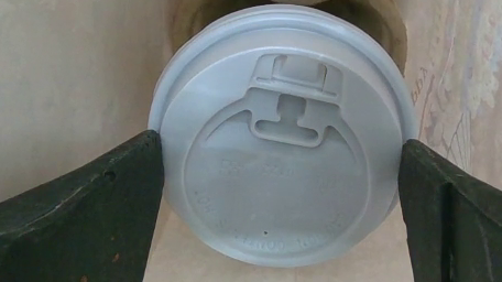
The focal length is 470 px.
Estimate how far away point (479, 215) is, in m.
0.083
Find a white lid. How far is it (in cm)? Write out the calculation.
Pixel: (282, 120)
Edge pixels: (254, 7), (316, 261)
Span in pixels = √((316 - 254)² + (261 - 7)²) = 261 px
True span ≈ 8.5 cm
Distance = focal length · true span / span in pixels = 470 · 8.5 / 261 = 15.3 cm
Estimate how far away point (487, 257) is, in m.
0.077
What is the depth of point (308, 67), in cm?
13.5
